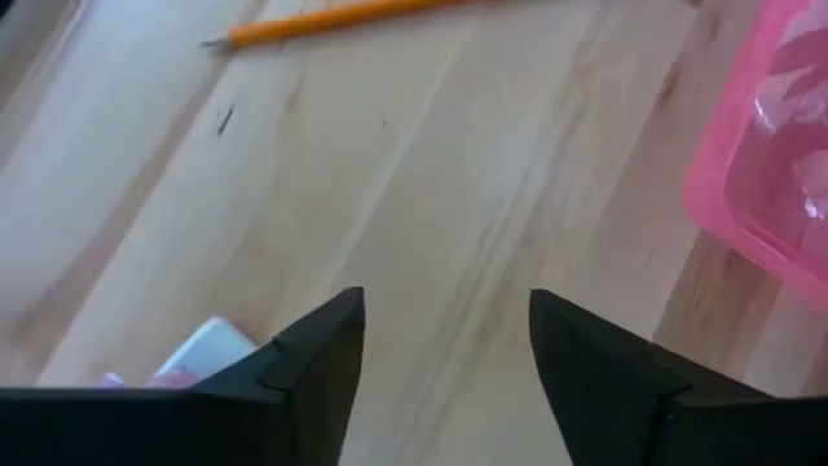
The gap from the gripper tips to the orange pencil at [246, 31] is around 15 cm.
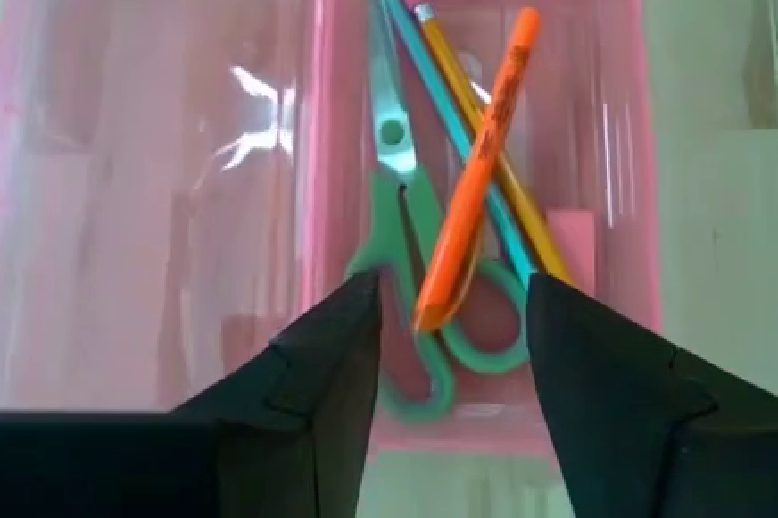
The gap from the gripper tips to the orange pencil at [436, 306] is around 11 cm.
